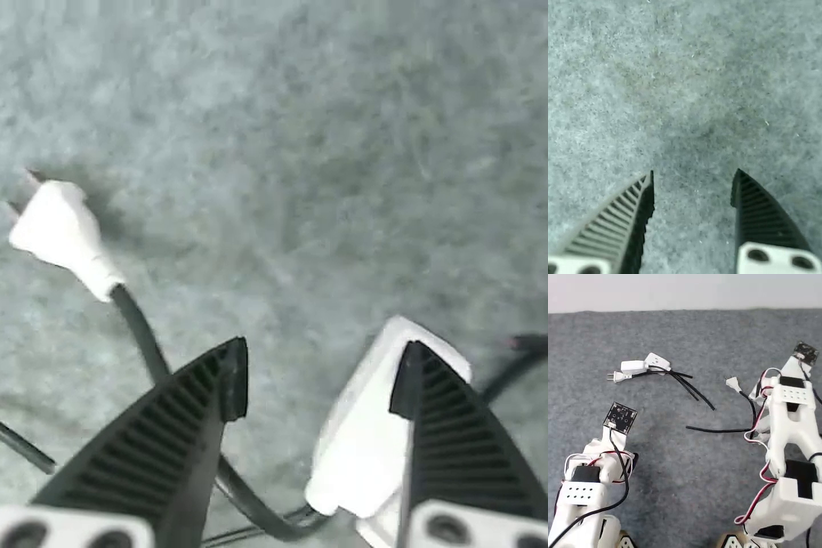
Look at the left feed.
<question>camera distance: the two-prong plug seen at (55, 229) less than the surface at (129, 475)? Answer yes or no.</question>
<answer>No</answer>
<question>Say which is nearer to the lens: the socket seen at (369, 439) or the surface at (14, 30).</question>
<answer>The socket seen at (369, 439)</answer>
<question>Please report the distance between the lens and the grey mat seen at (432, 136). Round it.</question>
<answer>14 cm</answer>
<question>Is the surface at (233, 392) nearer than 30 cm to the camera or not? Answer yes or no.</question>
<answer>Yes</answer>
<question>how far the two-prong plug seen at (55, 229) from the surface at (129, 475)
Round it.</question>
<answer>9 cm</answer>
